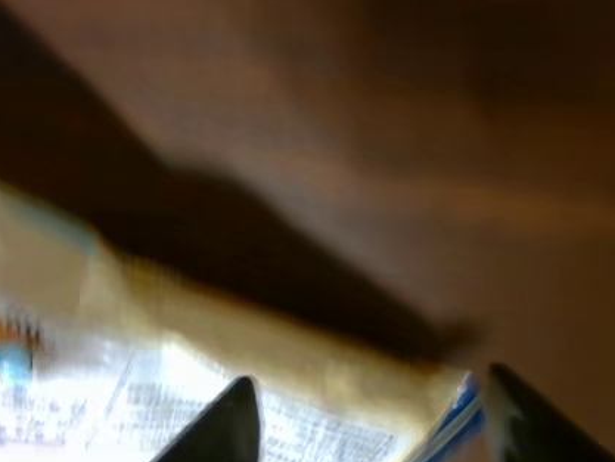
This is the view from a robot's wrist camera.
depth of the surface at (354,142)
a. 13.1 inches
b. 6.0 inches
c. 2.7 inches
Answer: b.
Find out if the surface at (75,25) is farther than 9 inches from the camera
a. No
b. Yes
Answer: a.
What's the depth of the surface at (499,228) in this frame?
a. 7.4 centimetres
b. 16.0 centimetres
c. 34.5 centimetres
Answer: b.
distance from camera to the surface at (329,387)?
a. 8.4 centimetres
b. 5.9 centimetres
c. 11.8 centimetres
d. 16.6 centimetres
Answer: d.
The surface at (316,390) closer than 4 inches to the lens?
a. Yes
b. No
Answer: b.
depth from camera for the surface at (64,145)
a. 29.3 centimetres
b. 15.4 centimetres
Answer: b.
